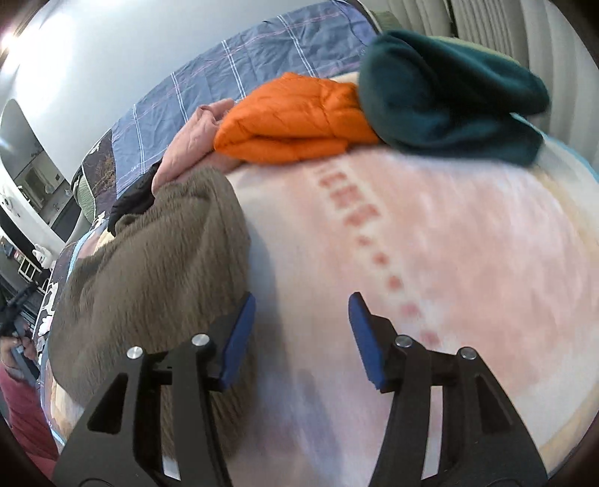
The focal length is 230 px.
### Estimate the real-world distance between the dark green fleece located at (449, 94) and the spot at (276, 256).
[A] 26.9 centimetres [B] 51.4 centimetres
[A]

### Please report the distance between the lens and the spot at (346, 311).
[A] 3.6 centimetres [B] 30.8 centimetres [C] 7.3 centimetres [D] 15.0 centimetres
[D]

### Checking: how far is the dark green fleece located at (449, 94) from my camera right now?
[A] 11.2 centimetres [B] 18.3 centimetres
[B]

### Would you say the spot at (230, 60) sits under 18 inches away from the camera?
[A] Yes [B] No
[B]

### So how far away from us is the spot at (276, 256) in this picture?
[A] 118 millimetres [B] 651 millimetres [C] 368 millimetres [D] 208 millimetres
[D]

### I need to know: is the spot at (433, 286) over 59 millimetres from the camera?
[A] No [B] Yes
[B]

